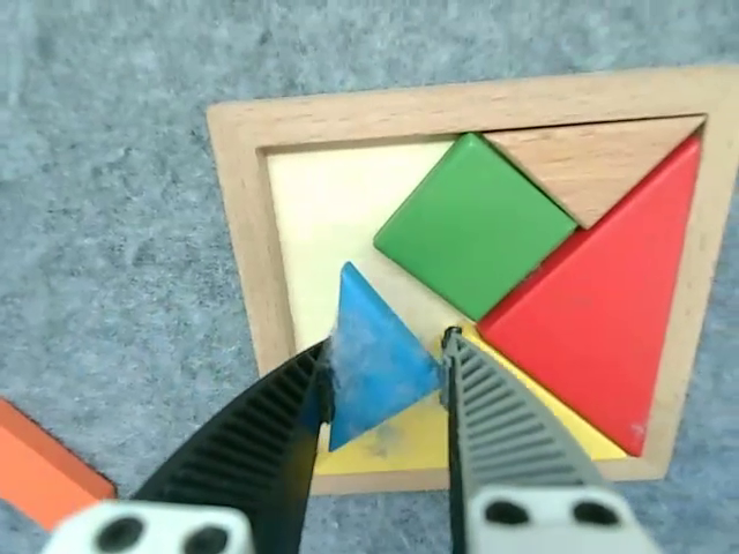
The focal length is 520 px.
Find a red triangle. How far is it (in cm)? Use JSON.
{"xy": [601, 313], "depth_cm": 13.4}
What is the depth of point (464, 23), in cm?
11.6
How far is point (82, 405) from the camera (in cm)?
16.2
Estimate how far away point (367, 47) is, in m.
0.12
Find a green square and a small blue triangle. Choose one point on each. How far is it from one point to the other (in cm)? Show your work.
Green square: at (473, 225), depth ~ 12.5 cm
Small blue triangle: at (381, 364), depth ~ 11.5 cm
Offset in the image plane ~ 3.9 cm
Depth offset = 12.5 - 11.5 = 1.0 cm
Total distance = sqrt(offset in the image plane**2 + depth offset**2) = sqrt(3.9**2 + 1.0**2) = 4.0 cm
